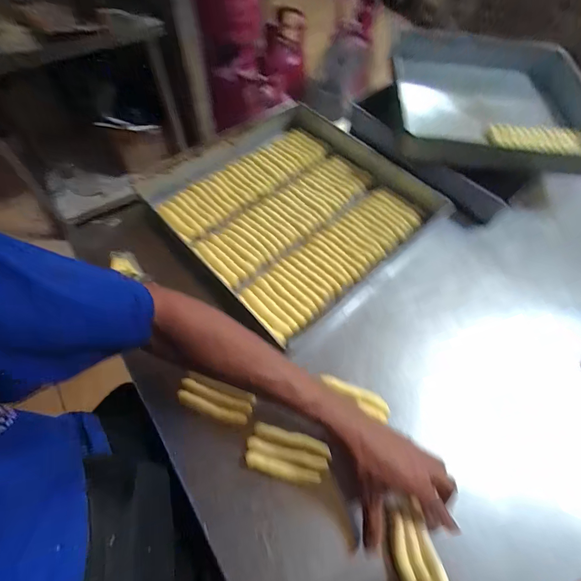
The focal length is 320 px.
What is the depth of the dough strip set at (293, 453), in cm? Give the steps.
Opposite edges: (246, 444), (329, 467)
True span: about 10.8 cm
Apparent span = sqrt((329 - 246)^2 + (467 - 444)^2) = 86 px
Depth = focal length * true span / apparent span = 320 * 10.8 / 86 = 40.2 cm
